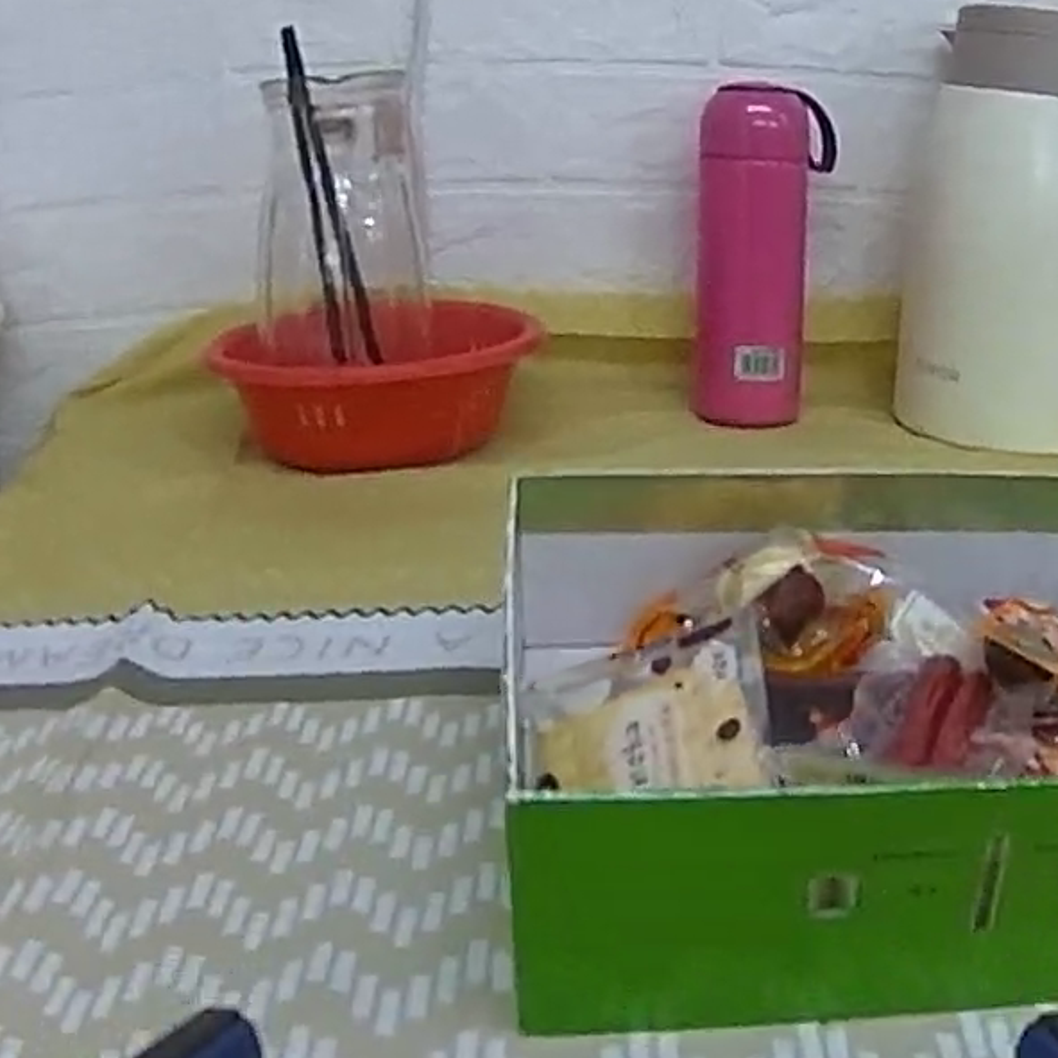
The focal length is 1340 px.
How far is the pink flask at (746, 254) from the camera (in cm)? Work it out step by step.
Actual size ≈ 6.4 cm
Edge pixels: (695, 253), (806, 257)
Apparent size = sqrt((806 - 695)^2 + (257 - 253)^2) = 111 px
Depth = focal length * actual size / apparent size = 1340 * 6.4 / 111 = 77.3 cm
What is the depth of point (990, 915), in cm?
31.3
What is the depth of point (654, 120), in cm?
76.5
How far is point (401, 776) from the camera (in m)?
0.424
